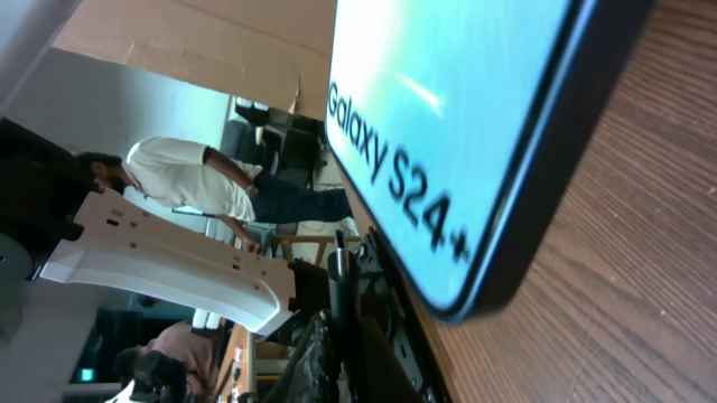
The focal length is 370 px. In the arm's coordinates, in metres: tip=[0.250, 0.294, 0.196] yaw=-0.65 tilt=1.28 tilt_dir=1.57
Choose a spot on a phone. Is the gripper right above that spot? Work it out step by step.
Phone: at (472, 83)
Spot straight below the gripper: right of the image
Gap right in the image ≈ 0.067 m (as if seen from straight overhead; perspective puts the point's pixel left of the landing spot)
Gap up in the image ≈ 0.021 m
Image right, in the arm's axes = (cos(yaw), sin(yaw)) = (cos(-0.65), sin(-0.65)) = (0.796, -0.605)
Image up, in the arm's axes = (-sin(yaw), cos(yaw)) = (0.605, 0.796)
Move = gap right × image right + gap up × image up = 0.067 × (0.796, -0.605) + 0.021 × (0.605, 0.796) = (0.066, -0.024) m
Target = tip + move = (0.250, 0.294) + (0.066, -0.024) = (0.316, 0.270) m
Distance to move = √(0.066² + (-0.024)²) = 0.070 m
Lined up (within 0.02 m)? 0.070 ≥ 0.02, so no
